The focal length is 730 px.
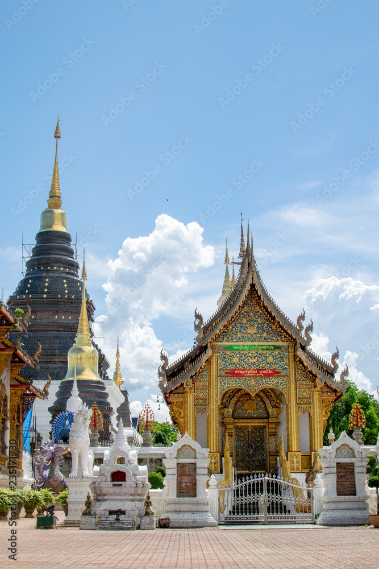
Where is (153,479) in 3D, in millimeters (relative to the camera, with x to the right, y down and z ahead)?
(-1371, 7357, 27422)

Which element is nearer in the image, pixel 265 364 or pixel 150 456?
pixel 265 364

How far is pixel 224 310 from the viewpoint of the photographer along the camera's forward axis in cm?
2567

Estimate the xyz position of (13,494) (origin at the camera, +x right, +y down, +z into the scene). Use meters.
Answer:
(-4.48, 5.35, 18.55)

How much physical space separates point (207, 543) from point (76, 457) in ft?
36.9

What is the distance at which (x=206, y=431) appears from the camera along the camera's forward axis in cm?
2516

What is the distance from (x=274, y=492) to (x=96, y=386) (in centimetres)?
2736

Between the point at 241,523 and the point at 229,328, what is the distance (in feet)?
25.7

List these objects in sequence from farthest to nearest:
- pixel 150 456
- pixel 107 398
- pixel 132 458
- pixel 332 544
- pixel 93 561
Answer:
pixel 107 398
pixel 150 456
pixel 132 458
pixel 332 544
pixel 93 561

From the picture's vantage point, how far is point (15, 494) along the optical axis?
61.1 feet

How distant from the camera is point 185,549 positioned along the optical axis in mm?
12297

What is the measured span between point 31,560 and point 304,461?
15.8m

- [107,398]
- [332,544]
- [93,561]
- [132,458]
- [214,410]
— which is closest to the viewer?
[93,561]

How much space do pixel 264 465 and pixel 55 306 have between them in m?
30.4

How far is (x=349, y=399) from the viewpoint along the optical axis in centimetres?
4738

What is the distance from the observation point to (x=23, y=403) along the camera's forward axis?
28844 millimetres

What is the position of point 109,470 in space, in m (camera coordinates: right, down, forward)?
(-2.03, 4.69, 18.41)

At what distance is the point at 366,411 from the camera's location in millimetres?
45688

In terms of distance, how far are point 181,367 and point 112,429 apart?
28.2 m

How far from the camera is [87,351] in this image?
49.1 metres

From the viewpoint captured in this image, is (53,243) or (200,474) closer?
(200,474)

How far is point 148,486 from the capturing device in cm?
1839

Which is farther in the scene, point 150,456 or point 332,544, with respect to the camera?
point 150,456
